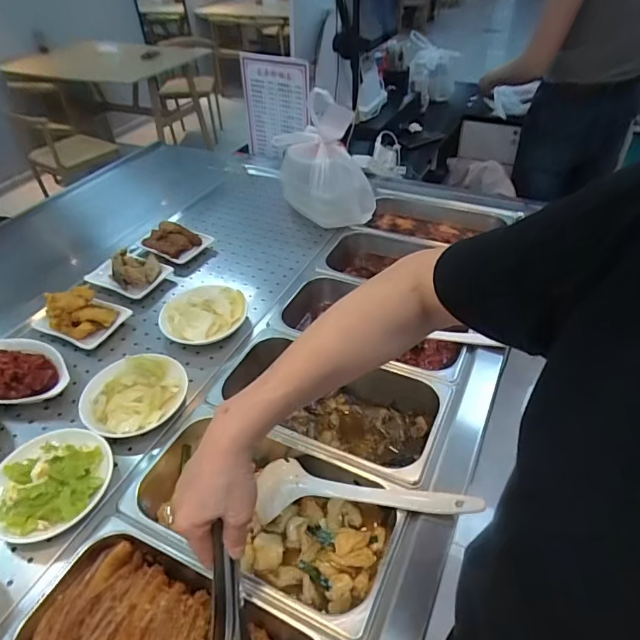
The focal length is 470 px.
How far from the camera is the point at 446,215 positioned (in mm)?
1076

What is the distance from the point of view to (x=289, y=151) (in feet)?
3.381

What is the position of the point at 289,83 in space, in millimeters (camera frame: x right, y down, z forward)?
(-79, -609, 1206)

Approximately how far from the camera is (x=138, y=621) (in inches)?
19.13

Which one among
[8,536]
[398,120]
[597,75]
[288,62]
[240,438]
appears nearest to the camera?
[240,438]

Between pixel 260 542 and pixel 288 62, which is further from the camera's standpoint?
pixel 288 62

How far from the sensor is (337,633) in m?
0.452

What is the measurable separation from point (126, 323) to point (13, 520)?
1.172ft

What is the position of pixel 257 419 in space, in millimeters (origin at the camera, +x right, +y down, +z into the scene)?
(-53, 85, 401)

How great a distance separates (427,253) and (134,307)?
596mm

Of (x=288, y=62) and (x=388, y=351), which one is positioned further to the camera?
(x=288, y=62)

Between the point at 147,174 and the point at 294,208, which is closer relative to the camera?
the point at 294,208

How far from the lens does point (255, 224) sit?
3.484 feet

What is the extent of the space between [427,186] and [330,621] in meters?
0.964

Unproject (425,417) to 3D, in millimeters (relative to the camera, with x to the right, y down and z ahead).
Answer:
(160, 149, 713)

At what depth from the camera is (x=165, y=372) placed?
0.687 metres

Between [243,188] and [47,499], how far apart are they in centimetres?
87.5

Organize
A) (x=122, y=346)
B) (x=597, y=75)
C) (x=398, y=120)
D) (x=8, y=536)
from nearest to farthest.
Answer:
(x=8, y=536) → (x=122, y=346) → (x=597, y=75) → (x=398, y=120)

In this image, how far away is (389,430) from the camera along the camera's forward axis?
70.7 centimetres

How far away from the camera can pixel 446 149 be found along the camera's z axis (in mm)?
1761

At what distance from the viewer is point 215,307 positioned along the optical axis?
2.586ft

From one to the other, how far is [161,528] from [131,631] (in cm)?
9.9

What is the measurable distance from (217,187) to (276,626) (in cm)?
100.2
